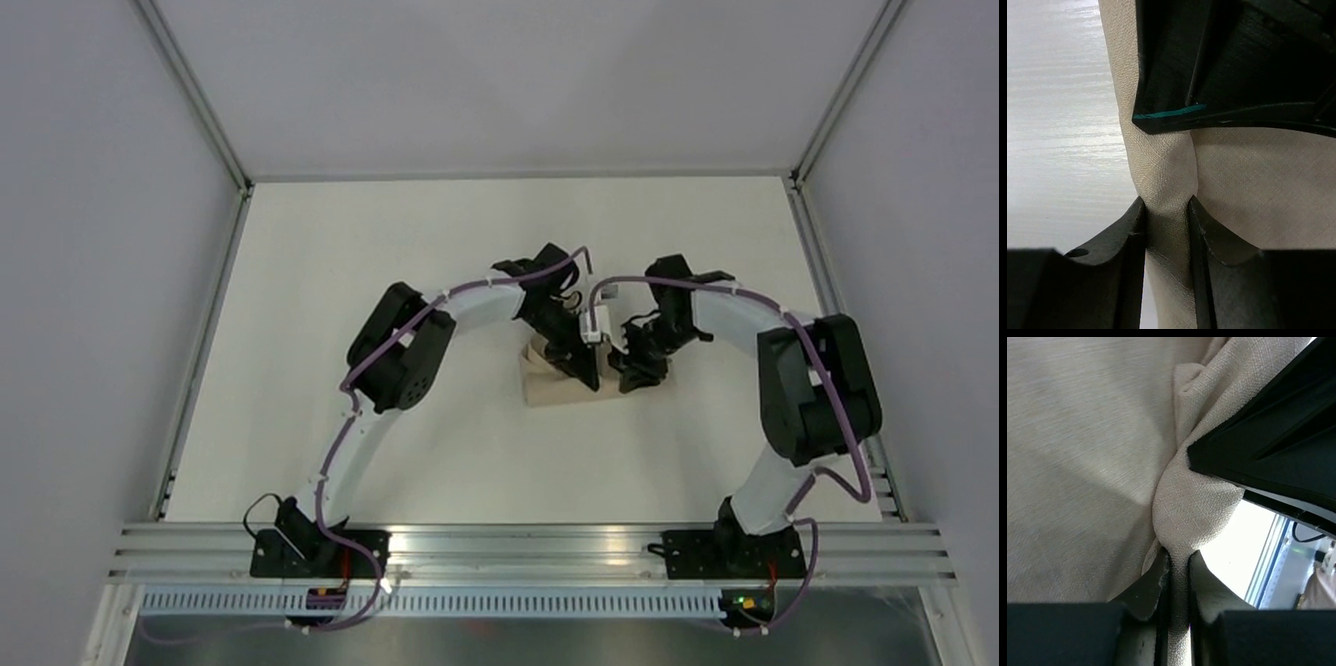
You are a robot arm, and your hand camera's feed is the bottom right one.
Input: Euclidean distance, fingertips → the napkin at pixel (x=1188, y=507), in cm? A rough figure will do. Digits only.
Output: 3
